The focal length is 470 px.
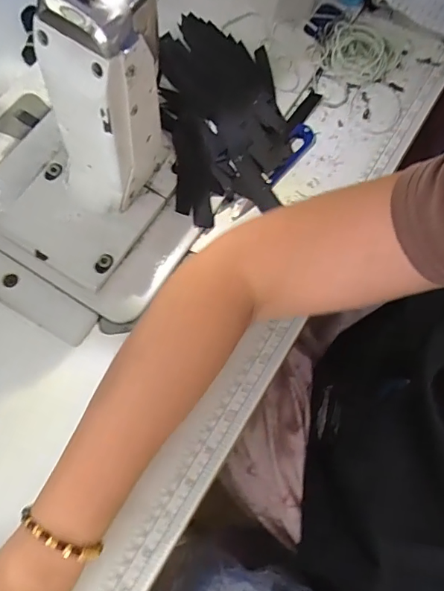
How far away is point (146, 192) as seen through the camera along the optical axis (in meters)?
0.40

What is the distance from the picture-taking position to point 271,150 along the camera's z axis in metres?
0.42

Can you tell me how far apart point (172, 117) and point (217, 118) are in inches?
1.61

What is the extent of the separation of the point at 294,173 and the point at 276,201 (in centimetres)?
3.4

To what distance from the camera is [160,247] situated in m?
0.40

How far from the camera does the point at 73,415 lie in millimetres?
346

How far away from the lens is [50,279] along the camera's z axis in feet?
1.26

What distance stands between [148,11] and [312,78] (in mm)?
238

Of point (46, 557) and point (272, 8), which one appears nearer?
point (46, 557)

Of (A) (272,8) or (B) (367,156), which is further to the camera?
(A) (272,8)

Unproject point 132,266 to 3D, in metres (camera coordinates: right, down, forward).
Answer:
(-0.074, -0.024, 0.390)

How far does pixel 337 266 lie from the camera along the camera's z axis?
27.2 centimetres

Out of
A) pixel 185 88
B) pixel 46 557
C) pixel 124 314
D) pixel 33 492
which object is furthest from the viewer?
pixel 185 88

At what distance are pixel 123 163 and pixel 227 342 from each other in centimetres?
15.5

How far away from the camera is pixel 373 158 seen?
1.409 feet

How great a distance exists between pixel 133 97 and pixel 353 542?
0.41m

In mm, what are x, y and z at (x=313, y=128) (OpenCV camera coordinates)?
(85, -156, 439)

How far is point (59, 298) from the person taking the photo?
38.2 cm

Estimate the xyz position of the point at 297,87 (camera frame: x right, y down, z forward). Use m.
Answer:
(0.073, -0.202, 0.456)

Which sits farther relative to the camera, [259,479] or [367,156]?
[259,479]

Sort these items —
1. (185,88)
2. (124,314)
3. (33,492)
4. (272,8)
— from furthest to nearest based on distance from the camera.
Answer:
(272,8)
(185,88)
(124,314)
(33,492)

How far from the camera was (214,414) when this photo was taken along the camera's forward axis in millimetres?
354

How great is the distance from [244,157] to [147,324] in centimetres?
19.6
